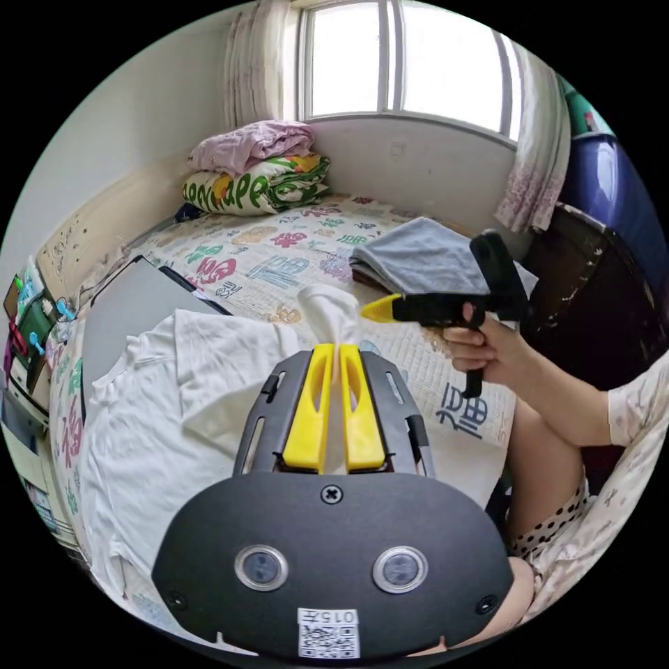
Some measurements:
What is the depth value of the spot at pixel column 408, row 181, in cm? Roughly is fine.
Close to 120 cm.
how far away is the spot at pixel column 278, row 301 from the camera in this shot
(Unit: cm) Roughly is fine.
Depth: 60 cm.
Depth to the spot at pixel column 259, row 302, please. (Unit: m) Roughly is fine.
Roughly 0.59 m from the viewpoint.
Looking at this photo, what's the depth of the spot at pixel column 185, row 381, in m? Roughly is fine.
That's 0.38 m.
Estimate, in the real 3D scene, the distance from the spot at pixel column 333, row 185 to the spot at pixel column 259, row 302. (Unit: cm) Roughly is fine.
roughly 169 cm
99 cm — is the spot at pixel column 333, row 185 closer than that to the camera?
No.
